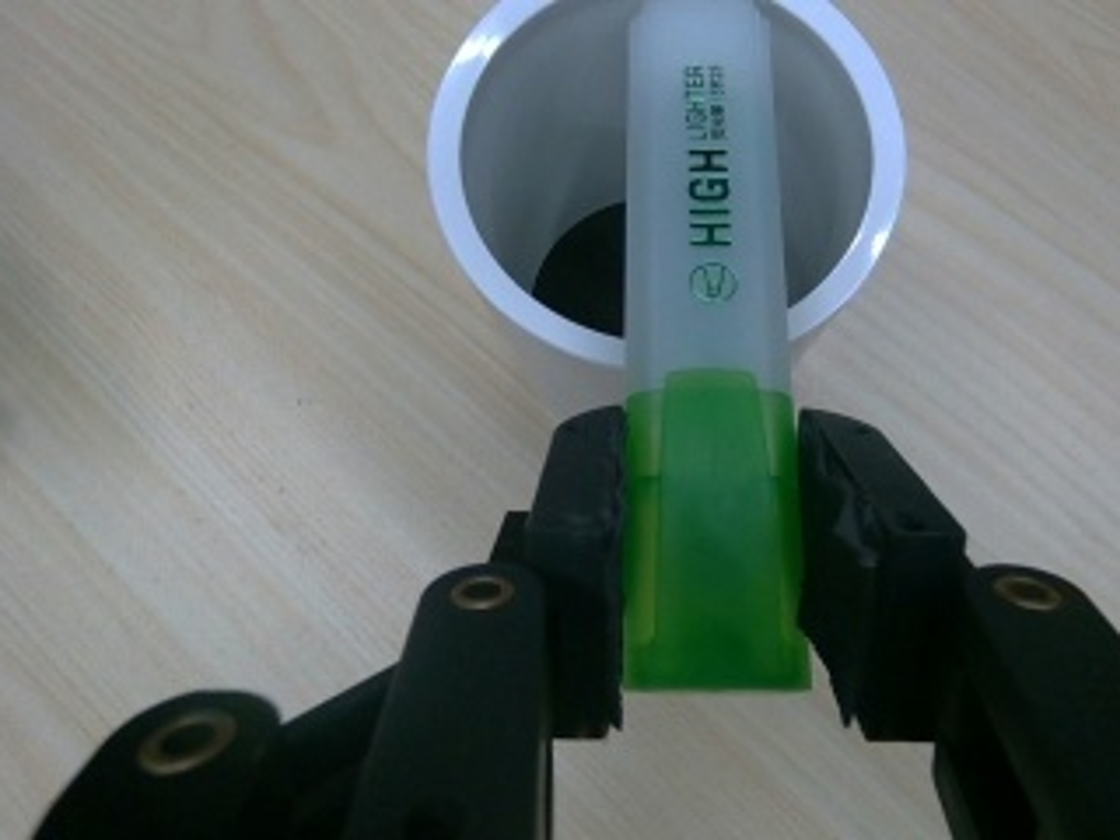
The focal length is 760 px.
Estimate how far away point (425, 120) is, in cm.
24.3
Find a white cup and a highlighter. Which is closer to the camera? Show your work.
White cup: pixel (544, 152), depth: about 18.4 cm
Highlighter: pixel (705, 299), depth: about 10.4 cm
Depths: 10.4 < 18.4
Closer to the camera: highlighter
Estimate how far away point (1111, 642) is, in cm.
6.4
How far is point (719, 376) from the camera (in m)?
0.098
